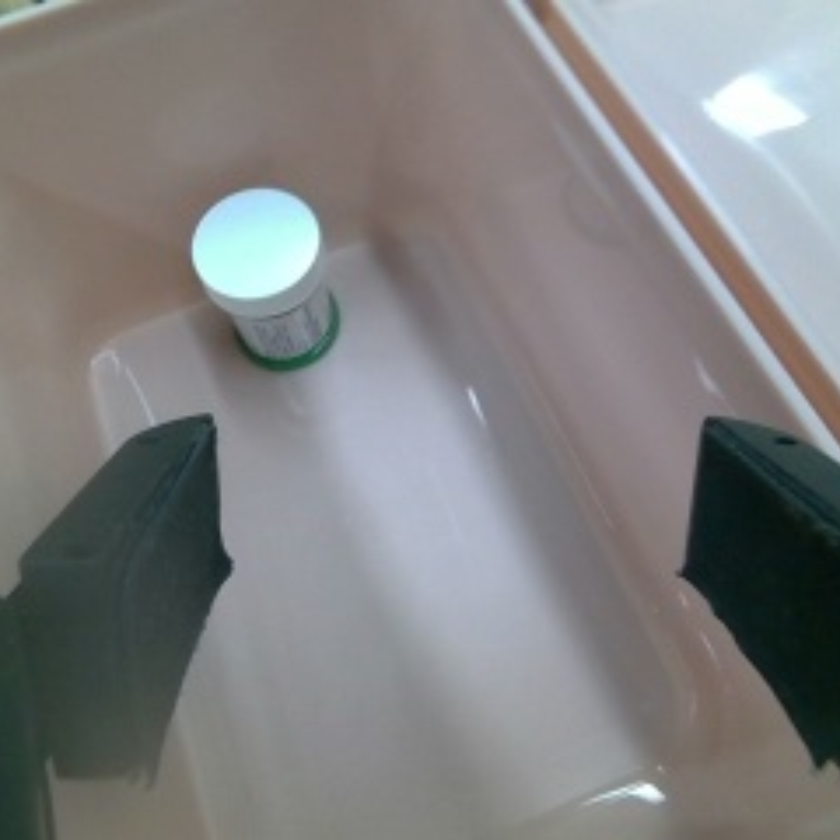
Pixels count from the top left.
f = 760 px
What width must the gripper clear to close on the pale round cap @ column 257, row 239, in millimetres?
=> around 38 mm
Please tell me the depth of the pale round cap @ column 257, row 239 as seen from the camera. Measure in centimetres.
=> around 23.2 cm
